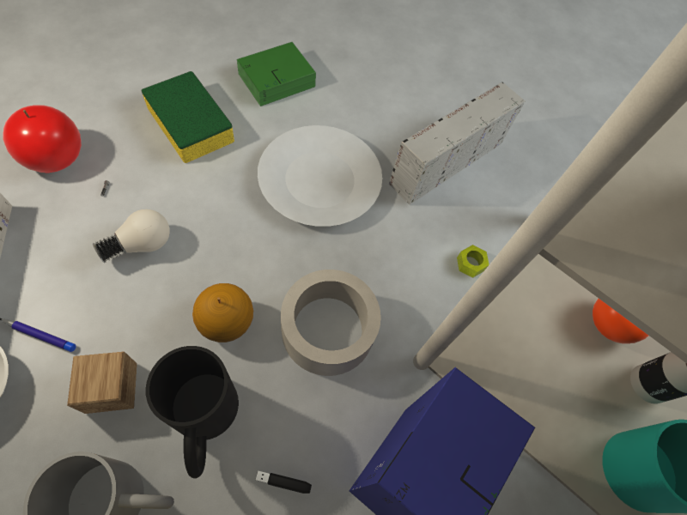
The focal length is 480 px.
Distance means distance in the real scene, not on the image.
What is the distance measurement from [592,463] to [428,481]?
275mm

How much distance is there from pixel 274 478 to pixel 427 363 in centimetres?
18.7

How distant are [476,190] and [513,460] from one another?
1.314ft

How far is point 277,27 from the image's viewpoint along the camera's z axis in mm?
756

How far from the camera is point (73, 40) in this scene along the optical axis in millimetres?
701

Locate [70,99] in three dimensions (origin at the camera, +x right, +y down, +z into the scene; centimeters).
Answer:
(-36.9, -21.3, 65.0)

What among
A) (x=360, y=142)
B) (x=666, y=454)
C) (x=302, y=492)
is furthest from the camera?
(x=360, y=142)

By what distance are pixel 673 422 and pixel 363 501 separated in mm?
292

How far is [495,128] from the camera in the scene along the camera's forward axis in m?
0.615

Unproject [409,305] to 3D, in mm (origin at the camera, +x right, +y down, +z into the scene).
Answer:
(76, 55, 558)

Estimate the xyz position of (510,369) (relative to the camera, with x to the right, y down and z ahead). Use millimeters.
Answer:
(184, 123, 527)

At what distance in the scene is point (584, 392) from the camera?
1.717 ft

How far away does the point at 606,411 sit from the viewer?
51.6 cm

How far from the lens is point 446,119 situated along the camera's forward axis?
1.917ft

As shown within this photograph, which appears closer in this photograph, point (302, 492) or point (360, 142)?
point (302, 492)

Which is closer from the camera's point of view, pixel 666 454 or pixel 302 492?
pixel 302 492

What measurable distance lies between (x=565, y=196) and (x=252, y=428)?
37.3 centimetres

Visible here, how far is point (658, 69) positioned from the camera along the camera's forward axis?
0.175 m

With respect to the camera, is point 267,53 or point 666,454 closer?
point 666,454

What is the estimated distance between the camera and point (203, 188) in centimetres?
60.5

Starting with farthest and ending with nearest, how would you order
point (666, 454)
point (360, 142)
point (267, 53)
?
point (267, 53)
point (360, 142)
point (666, 454)

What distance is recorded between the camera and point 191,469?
393 millimetres

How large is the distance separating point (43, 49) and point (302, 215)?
46.6 cm
